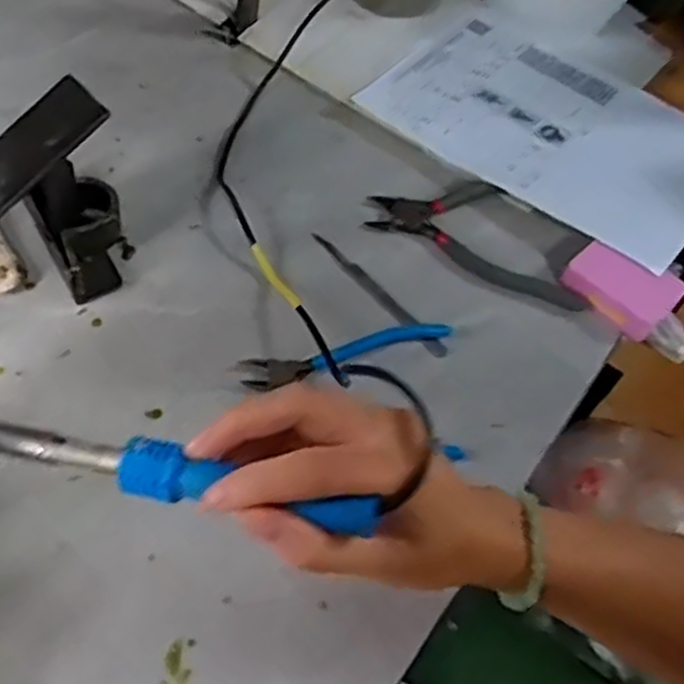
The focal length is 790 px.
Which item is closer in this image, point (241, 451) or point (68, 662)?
point (241, 451)

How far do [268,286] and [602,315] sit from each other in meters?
0.251

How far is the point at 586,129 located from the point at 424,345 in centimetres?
29.1

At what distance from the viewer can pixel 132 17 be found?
30.33 inches

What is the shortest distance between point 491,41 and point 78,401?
0.545 m

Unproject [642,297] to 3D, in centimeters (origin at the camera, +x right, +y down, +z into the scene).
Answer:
(21.8, -3.4, 60.2)

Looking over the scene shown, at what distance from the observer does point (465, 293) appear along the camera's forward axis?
61.6cm

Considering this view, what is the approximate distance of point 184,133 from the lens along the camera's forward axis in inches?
26.35

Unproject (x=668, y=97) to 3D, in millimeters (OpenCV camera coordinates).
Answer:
(319, -242, 792)

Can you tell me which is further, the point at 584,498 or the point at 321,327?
the point at 584,498

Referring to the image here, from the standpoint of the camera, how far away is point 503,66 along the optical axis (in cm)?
76.4

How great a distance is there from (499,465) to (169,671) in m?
0.234

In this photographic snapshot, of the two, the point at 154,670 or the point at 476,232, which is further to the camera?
the point at 476,232

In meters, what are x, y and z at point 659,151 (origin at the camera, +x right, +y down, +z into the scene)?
(0.280, -0.171, 0.718)

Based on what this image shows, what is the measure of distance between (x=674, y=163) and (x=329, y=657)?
1.677 feet

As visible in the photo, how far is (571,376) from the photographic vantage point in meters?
0.579

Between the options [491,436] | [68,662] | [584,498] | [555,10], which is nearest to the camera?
[68,662]

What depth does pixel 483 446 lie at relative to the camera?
21.27 inches

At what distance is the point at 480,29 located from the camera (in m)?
0.814

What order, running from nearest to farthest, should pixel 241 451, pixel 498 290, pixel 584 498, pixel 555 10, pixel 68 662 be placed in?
pixel 241 451, pixel 68 662, pixel 498 290, pixel 555 10, pixel 584 498

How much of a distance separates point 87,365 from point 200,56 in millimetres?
368

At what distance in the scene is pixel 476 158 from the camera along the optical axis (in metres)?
0.698

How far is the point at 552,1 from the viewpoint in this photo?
0.747 metres
